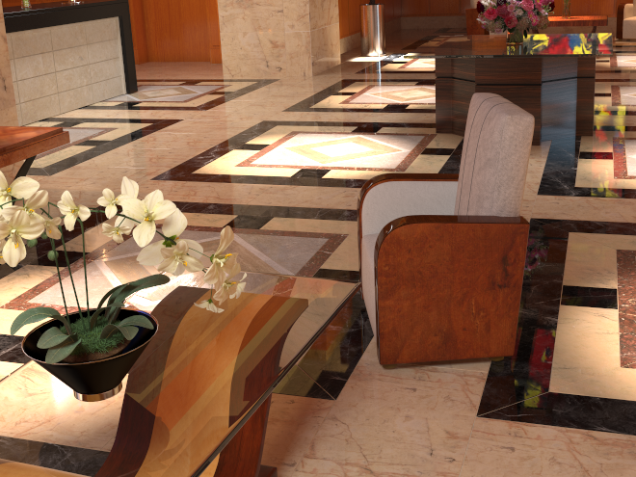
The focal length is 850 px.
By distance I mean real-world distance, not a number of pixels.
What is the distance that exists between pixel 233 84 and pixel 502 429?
8629mm

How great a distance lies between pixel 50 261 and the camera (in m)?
4.70

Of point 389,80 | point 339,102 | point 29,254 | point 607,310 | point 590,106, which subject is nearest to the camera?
point 607,310

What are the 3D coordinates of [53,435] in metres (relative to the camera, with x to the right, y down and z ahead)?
(-0.62, 0.46, 2.04)

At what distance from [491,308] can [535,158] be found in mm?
3438

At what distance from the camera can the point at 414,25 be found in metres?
17.5

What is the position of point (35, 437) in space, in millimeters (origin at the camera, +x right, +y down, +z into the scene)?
(-660, 461, 2038)

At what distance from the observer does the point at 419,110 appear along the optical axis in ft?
28.0

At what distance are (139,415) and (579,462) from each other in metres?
1.39

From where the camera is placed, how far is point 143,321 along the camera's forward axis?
214 centimetres

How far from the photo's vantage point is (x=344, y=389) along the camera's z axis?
319cm

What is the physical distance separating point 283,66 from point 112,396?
956 centimetres

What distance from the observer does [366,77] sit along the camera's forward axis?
10949mm

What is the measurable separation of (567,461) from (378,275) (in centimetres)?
91

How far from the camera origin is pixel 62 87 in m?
9.30

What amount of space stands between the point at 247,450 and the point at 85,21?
8.09 m

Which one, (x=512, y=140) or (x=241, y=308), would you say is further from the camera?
(x=512, y=140)

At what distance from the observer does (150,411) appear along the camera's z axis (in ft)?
6.95

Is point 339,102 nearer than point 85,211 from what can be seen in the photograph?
No

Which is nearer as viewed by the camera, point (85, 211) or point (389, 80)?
point (85, 211)

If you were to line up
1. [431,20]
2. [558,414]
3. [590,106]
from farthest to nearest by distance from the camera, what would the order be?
1. [431,20]
2. [590,106]
3. [558,414]

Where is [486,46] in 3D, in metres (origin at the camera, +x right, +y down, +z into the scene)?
(1.42, -1.62, 7.10)

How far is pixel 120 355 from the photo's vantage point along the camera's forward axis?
2.06 metres
